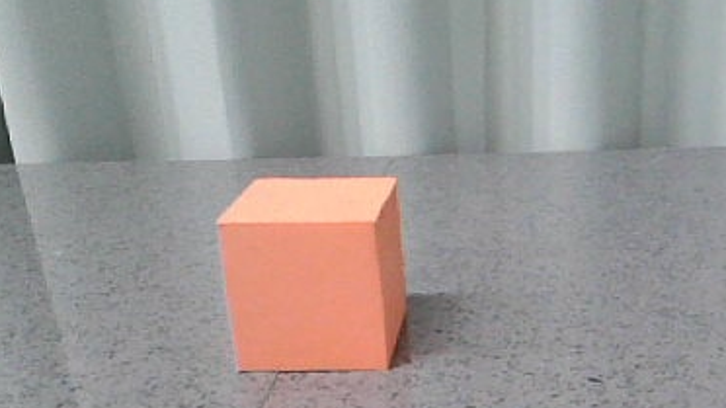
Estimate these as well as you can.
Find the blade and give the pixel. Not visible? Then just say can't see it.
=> can't see it
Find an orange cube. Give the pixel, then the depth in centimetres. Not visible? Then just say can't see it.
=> column 313, row 272, 36.5cm
